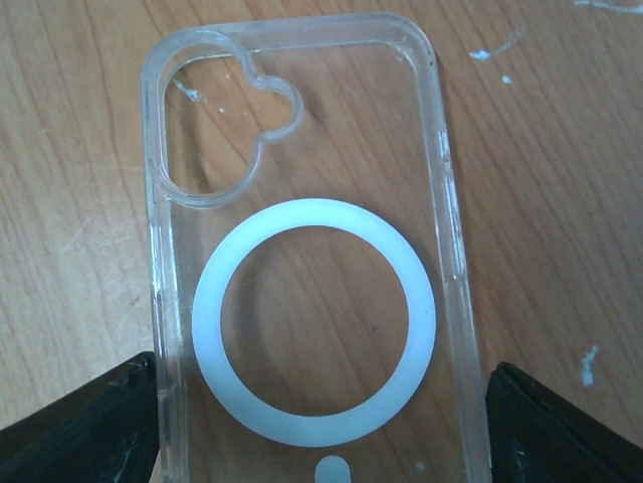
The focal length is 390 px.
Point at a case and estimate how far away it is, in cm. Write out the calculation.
Position in the image: (315, 317)
Edges: (151, 263), (462, 245)
Size in pixels = sqrt((462 - 151)**2 + (263 - 245)**2) = 312 px
True size ~ 8.3 cm
Depth = focal length * true size / size in pixels = 390 * 8.3 / 312 = 10.4 cm
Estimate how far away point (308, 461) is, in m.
0.10
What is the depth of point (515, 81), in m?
0.11
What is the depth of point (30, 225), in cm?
10.5
